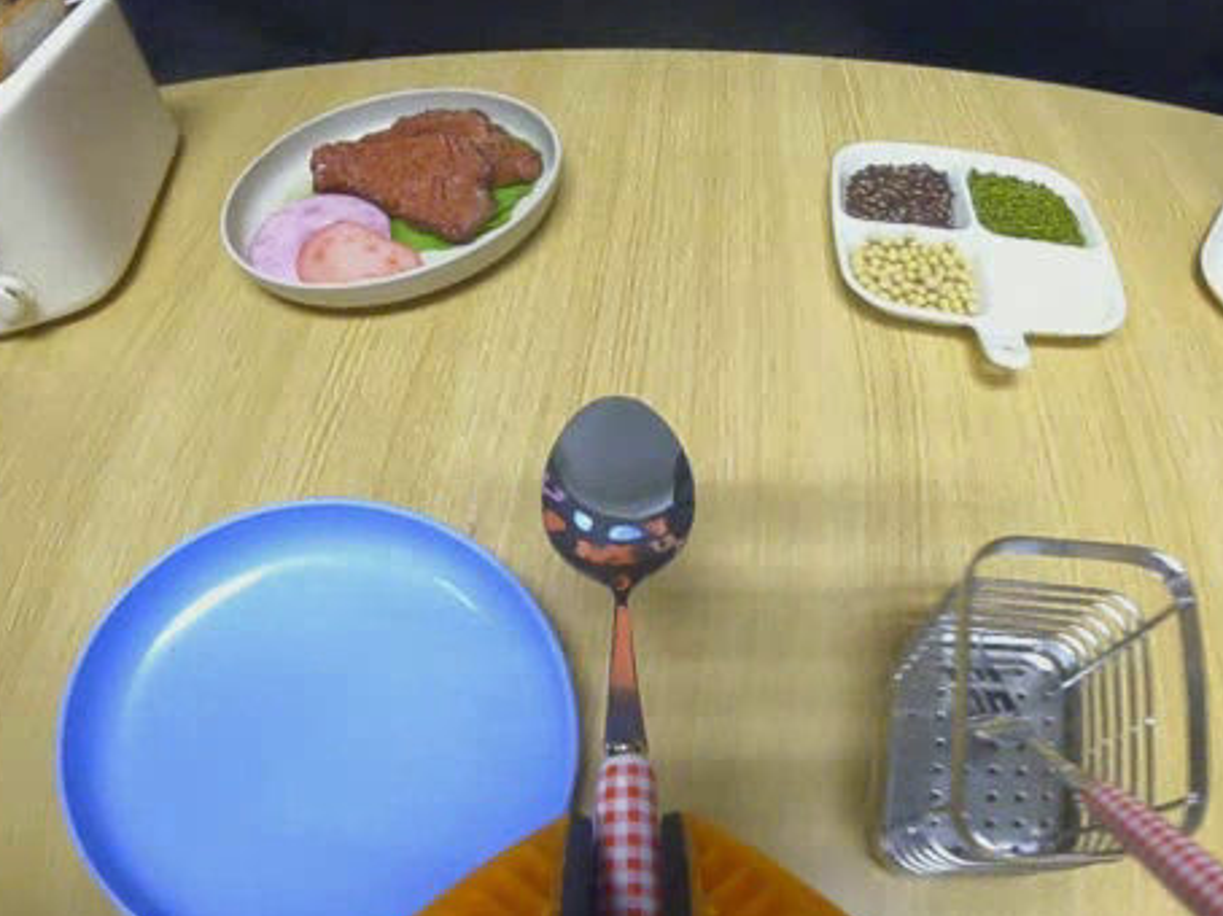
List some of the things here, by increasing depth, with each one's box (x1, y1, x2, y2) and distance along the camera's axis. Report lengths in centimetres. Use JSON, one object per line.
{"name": "metal wire basket", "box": [875, 536, 1210, 873], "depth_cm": 26.4}
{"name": "white divided dish", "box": [827, 143, 1126, 369], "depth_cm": 39.1}
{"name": "brown cooked meat", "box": [310, 124, 493, 242], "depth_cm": 45.3}
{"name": "oval food plate", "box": [221, 89, 563, 310], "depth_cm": 48.9}

